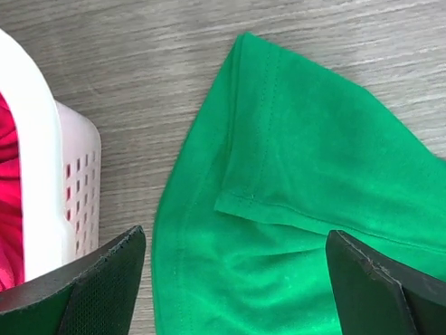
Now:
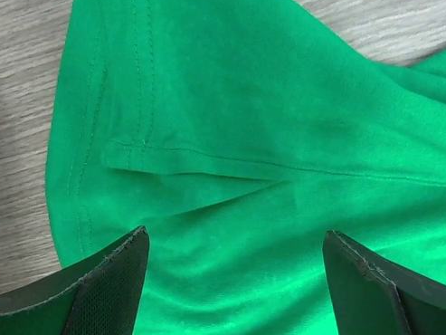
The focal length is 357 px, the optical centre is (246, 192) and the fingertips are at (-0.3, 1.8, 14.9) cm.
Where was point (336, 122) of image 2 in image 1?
[405, 202]
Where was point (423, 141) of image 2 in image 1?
out of view
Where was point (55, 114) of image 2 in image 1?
[178, 161]
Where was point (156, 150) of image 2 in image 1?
[261, 204]
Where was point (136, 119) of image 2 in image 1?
[247, 177]
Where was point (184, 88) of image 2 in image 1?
[289, 159]
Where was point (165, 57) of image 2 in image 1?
[278, 134]
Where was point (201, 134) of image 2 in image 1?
[297, 196]
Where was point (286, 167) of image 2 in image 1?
[360, 232]
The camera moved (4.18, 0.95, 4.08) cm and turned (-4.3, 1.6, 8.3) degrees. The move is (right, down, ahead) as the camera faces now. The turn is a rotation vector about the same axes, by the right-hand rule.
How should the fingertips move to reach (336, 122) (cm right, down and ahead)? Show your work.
Same point in image 1: (405, 202)
Lens distortion: small
Corrected for the turn = (405, 202) rotated by (4.3, -1.6, -8.3) degrees = (392, 153)
Disparity in x = 392 - 336 = 56 px
Pixels from centre = 392 - 246 = 146 px
Depth = (focal length * move right - pixels from centre * move ahead) / disparity = (357 * 4.18 - 146 * 4.08) / 56 = (1492.26 - 595.68) / 56 = 896.58 / 56 = 16.0 cm
Right of the camera = (x - centre x) * depth / focal length = (336 - 246) * 16.0 / 357 = 4.0 cm
Down from the camera = (y - centre y) * depth / focal length = (122 - 192) * 16.0 / 357 = -3.1 cm
From the fingertips = (right, down, depth) - fingertips = (4.0, -3.1, 16.0) - (-0.3, 1.8, 14.9) = (4.3, -4.9, 1.1) cm
Is that point where the fingertips would close? no
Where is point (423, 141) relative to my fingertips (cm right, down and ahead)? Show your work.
Same point in image 1: out of view, so can't triangulate
Depth by eye: about 15.6 cm
Right of the camera = (x - centre x) * depth / focal length = (423 - 246) * 15.6 / 357 = 7.7 cm
Down from the camera = (y - centre y) * depth / focal length = (141 - 192) * 15.6 / 357 = -2.2 cm
From the fingertips = (right, down, depth) - fingertips = (7.7, -2.2, 15.6) - (-0.3, 1.8, 14.9) = (8.0, -4.0, 0.7) cm
Is that point where the fingertips would close? no
